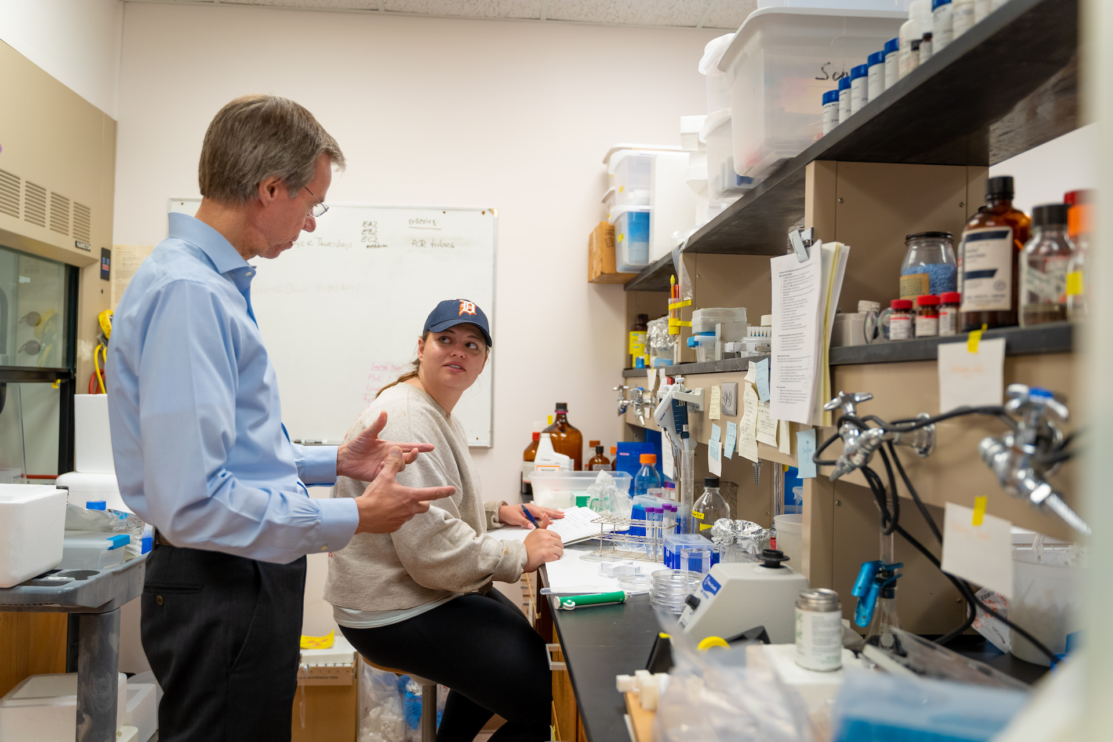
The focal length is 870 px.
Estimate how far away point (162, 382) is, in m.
1.088
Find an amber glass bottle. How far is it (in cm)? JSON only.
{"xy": [992, 259], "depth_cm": 88.8}
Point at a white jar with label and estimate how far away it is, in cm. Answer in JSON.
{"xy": [818, 630], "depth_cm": 98.8}
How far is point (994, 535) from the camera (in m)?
0.836
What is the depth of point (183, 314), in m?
1.112
